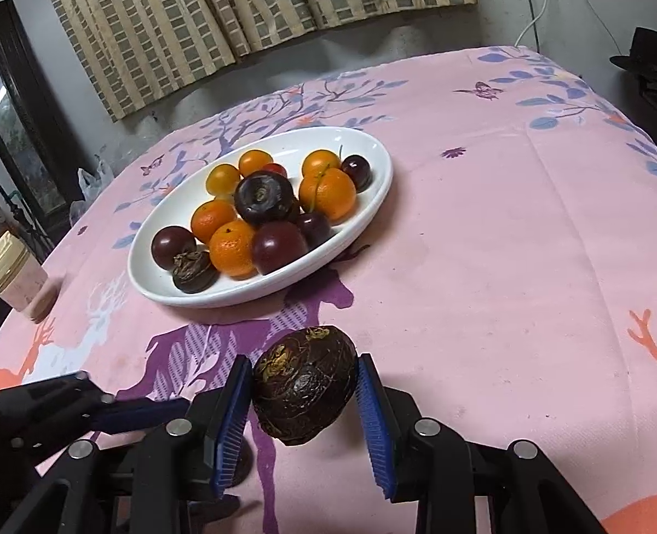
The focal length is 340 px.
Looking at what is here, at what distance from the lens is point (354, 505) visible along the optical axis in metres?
0.121

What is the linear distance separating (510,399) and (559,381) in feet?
0.089

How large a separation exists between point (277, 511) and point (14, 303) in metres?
0.450

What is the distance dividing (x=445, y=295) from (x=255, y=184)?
0.483 ft

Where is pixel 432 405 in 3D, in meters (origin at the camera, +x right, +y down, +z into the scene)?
(0.050, 0.065, 0.145)

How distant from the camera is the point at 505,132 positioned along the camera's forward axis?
0.942 feet

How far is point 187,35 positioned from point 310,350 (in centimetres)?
117.4

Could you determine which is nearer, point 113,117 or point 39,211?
point 113,117

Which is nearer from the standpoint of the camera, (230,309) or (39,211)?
(230,309)

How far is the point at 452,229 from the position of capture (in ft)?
0.724

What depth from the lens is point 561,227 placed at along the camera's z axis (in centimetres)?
18.7

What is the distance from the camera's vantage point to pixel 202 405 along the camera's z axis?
0.086 m

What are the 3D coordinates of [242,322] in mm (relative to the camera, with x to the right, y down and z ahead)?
(-58, 38, 222)

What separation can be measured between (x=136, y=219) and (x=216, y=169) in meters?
0.189

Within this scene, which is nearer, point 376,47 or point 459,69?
point 459,69

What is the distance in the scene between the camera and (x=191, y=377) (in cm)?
20.5

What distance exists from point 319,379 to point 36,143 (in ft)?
6.028

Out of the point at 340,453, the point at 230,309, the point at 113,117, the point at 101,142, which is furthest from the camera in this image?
the point at 101,142

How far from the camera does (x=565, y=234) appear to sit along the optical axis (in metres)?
0.182

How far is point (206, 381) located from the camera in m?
0.201

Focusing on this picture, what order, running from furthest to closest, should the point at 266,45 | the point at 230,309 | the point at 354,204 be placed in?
the point at 266,45 → the point at 354,204 → the point at 230,309

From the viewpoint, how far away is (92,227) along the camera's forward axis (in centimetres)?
48.5

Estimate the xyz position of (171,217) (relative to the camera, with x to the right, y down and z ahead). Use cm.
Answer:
(-17.4, -5.6, 34.5)
